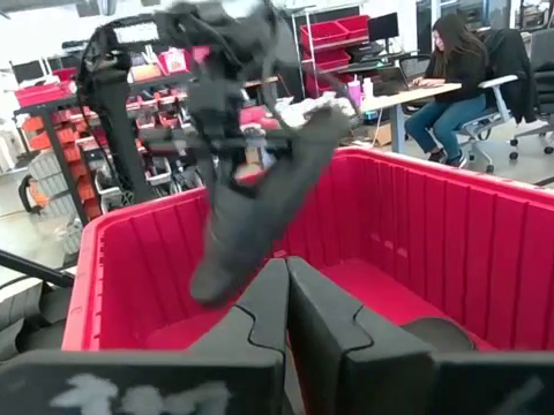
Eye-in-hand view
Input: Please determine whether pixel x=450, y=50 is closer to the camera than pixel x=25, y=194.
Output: yes
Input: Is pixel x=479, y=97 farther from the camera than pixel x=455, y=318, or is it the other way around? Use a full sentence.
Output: As for pixel x=479, y=97 and pixel x=455, y=318, the farther away is pixel x=479, y=97.
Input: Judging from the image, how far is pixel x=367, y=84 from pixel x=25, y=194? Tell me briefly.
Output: Straight-line distance, pixel x=367, y=84 to pixel x=25, y=194: 12.7 ft.
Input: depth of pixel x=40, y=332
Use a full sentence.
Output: The distance from the camera to pixel x=40, y=332 comes out to 1.8 ft.
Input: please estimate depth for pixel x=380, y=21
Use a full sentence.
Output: Pixel x=380, y=21 appears at a camera distance of 15.0 ft.
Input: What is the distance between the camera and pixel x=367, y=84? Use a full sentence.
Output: Pixel x=367, y=84 appears at a camera distance of 8.6 ft.
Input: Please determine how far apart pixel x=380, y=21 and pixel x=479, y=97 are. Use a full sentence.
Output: The real-world distance between pixel x=380, y=21 and pixel x=479, y=97 is approximately 6.9 ft.
